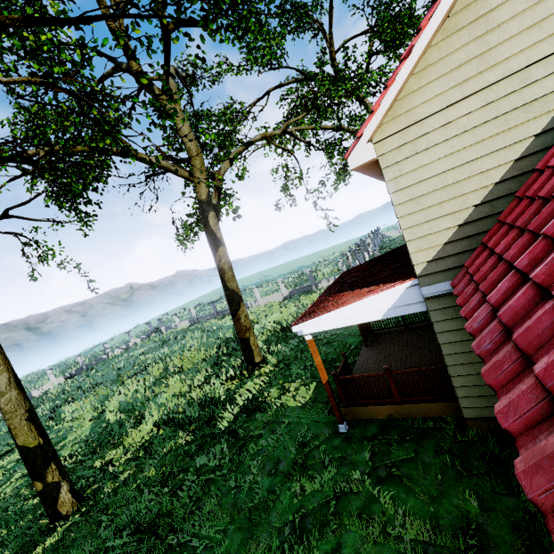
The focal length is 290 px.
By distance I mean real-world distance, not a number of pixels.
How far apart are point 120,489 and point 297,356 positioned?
8.09 metres

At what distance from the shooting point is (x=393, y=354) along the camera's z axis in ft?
31.9

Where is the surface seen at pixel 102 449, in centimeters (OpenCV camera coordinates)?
(-724, 717, 1174)

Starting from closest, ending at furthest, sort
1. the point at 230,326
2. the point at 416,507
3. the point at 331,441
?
the point at 416,507
the point at 331,441
the point at 230,326

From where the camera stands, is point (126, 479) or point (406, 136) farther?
point (126, 479)

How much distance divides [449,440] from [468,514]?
5.37ft

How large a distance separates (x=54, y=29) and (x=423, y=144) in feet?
31.9

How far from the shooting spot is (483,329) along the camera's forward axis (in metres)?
3.35

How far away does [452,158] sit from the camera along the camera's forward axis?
508cm

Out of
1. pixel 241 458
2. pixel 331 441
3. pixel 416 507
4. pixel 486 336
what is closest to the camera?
pixel 486 336

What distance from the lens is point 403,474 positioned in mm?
5765

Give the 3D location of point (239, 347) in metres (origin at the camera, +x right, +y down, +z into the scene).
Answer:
(-2.49, 4.66, 18.63)

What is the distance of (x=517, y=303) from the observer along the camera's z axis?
9.24ft

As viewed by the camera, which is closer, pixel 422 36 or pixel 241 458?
pixel 422 36

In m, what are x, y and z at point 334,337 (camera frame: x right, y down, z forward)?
(2.89, 3.05, 14.36)

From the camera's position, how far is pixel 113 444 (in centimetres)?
1184

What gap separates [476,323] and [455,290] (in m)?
1.58

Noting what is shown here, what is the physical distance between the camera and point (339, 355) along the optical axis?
12.1 meters

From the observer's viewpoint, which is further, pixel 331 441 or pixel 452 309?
pixel 331 441

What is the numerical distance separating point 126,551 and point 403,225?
9366 millimetres

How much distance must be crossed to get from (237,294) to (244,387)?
426 centimetres

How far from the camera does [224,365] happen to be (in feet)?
51.1

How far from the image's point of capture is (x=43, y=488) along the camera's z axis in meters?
8.35
